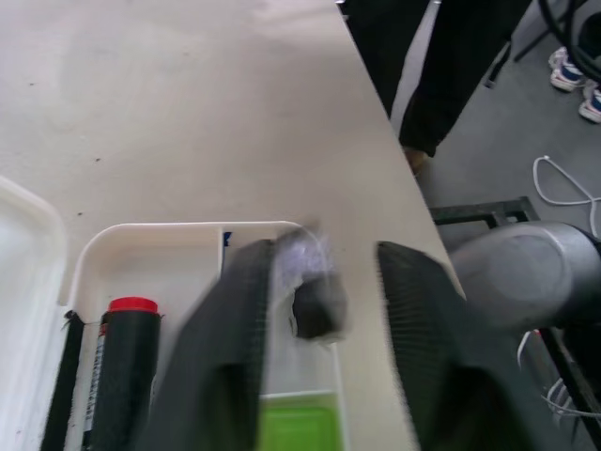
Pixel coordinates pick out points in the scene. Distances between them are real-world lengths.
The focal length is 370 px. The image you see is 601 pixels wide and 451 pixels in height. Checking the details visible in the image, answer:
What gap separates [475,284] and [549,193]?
38.57 inches

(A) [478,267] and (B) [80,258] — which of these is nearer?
(B) [80,258]

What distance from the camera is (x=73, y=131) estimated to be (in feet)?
0.665

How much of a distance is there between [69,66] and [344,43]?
0.594 feet

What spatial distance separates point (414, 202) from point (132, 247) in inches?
5.52

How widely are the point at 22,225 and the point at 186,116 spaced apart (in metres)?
0.100

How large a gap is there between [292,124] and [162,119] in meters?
0.074

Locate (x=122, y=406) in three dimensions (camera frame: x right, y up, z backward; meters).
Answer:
(-0.059, -0.060, -0.123)

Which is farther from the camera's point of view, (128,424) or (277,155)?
(277,155)

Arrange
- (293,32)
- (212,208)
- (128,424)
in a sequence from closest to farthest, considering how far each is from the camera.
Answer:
(128,424)
(212,208)
(293,32)

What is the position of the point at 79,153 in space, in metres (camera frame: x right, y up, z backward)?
(-0.117, 0.039, -0.194)

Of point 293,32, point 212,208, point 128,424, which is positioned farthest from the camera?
point 293,32

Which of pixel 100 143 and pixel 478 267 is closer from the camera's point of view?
pixel 100 143

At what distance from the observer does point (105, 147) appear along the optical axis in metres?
0.198

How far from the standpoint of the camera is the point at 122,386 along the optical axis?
0.125m

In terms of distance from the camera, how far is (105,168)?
190 mm

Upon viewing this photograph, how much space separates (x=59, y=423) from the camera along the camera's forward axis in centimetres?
12.6

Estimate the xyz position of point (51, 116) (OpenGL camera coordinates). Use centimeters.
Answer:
(-14.1, 6.3, -20.8)

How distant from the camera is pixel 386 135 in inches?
8.68

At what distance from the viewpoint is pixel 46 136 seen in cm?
20.0

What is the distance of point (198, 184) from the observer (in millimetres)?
189

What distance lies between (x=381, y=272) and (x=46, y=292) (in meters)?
0.134

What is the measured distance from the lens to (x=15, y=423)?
0.125 meters
